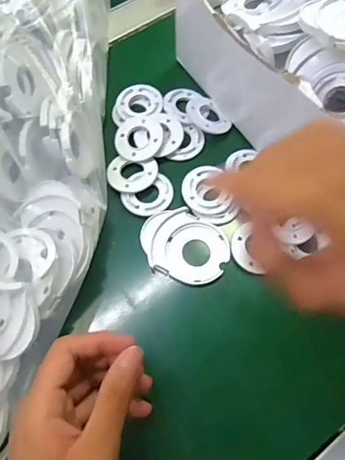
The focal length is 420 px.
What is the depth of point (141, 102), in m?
0.395
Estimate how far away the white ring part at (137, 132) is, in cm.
37.9
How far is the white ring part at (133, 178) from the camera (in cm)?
37.0
